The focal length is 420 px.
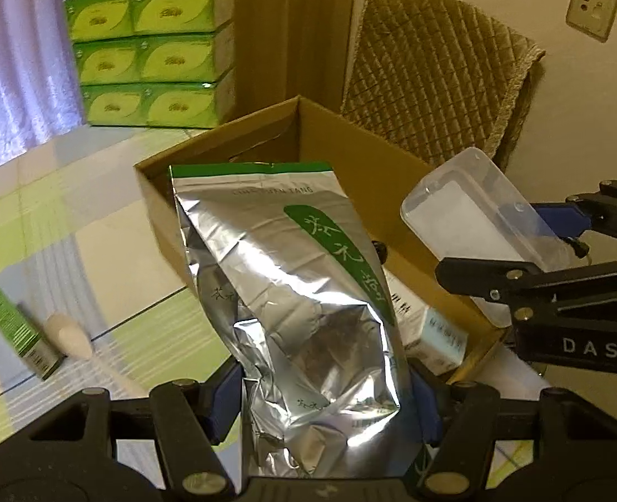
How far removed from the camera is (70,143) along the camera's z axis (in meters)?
0.623

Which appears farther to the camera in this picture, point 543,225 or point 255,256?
point 543,225

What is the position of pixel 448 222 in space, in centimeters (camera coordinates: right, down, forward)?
(6.7, -1.4, 19.2)

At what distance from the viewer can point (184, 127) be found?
0.636 meters

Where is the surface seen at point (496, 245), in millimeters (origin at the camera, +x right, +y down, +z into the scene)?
(88, -3, 183)

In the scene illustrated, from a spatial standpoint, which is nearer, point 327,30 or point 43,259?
point 43,259

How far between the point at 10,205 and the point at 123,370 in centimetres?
36.8

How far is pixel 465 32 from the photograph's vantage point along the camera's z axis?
2.179 ft

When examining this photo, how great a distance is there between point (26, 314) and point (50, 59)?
1.227m

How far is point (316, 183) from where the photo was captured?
0.166 metres

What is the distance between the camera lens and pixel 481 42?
645 millimetres

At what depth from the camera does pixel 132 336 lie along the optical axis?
0.385 metres

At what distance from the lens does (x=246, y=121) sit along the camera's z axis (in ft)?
1.403

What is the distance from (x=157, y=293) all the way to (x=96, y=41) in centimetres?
43.4

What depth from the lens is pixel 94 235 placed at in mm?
478

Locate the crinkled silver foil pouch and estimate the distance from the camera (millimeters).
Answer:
[290,293], 125 millimeters

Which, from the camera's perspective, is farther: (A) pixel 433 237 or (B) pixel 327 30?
(B) pixel 327 30
